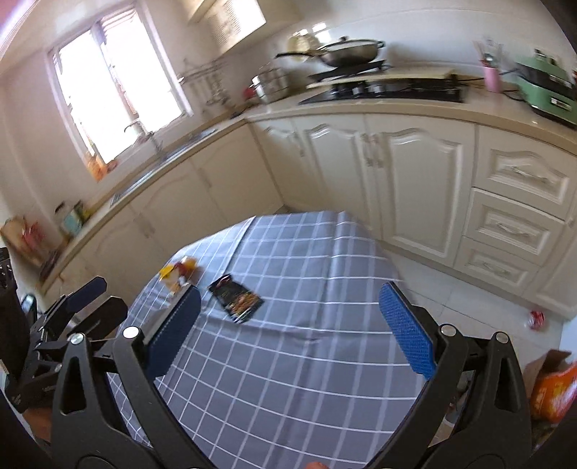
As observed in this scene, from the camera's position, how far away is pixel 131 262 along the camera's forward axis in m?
1.046

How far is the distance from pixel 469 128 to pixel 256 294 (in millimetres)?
700

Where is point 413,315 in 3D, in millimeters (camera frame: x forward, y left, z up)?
(77, -52, -39)

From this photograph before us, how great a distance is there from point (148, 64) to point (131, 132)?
67.3 centimetres

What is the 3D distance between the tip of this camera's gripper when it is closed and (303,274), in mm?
203

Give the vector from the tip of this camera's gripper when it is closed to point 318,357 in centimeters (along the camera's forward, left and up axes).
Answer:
(9.4, -3.1, -11.9)

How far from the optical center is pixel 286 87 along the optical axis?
4.631 feet

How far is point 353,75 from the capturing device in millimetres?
786

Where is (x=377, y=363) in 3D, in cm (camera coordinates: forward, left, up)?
(19.2, -9.4, -15.1)

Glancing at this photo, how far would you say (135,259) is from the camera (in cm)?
106.0

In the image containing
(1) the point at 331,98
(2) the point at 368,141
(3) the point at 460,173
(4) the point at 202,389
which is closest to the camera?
(4) the point at 202,389

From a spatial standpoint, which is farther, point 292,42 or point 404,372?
point 292,42

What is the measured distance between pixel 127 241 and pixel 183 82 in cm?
129.3

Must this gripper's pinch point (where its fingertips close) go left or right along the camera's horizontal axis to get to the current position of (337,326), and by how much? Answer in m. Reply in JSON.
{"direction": "right", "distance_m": 0.056}

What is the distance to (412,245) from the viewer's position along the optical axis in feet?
3.134

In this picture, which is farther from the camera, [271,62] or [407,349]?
[271,62]

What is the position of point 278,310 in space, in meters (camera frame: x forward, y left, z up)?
(0.293, 0.016, -0.122)

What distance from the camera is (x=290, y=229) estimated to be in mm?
418

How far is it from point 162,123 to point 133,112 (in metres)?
0.292

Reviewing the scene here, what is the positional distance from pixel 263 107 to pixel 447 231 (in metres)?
1.324

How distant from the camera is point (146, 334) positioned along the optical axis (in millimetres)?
67

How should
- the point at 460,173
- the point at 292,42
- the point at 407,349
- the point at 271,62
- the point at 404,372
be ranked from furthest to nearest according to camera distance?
the point at 271,62, the point at 292,42, the point at 460,173, the point at 404,372, the point at 407,349

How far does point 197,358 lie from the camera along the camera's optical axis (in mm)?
264

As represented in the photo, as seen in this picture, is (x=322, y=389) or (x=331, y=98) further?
(x=331, y=98)

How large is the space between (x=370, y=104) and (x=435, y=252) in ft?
2.304

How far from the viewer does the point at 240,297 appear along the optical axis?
32.4 centimetres

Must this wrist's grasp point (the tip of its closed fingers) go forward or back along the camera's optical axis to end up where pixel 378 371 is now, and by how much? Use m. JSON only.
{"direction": "forward", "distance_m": 0.055}
